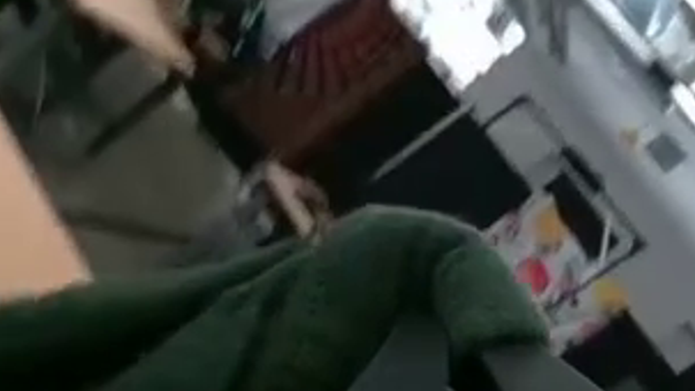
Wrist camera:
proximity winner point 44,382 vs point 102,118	Point 44,382.
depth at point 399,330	0.09m.
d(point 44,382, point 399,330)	0.08m.
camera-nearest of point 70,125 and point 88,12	Point 88,12.
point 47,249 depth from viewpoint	1.13m.
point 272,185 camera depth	3.12m.
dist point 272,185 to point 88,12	1.00m.
